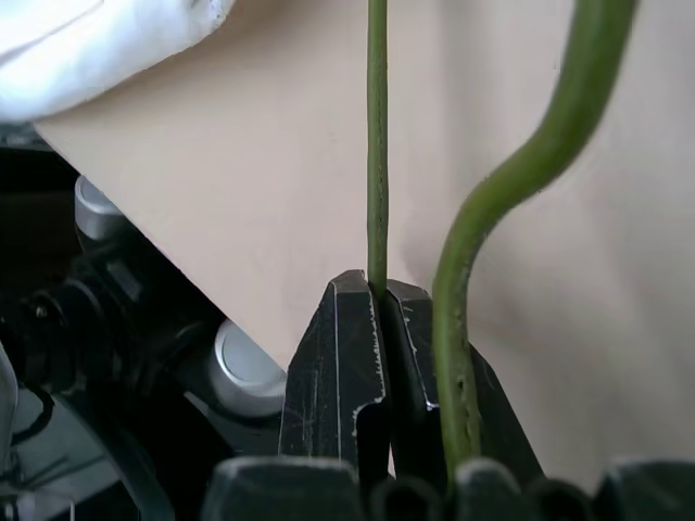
**Looking at this photo, what's the depth of the spot at (126, 361)?
[a] 51.0 cm
[b] 78.6 cm
[c] 121.3 cm
[d] 33.0 cm**
d

**Now find how far the spot at (640, 305) is from the spot at (623, 228).
[a] 2.1 cm
[b] 3.9 cm**
a

**I'd like the distance from the camera to the spot at (640, 305).
[a] 7.2 cm
[b] 11.3 cm**
b

**Would you say the spot at (68, 274) sits under 62 cm away from the camera?
[a] Yes
[b] No**
a

**How far back from the lens is the spot at (648, 193)?
[a] 11.0 cm
[b] 7.0 cm
[c] 17.4 cm**
a

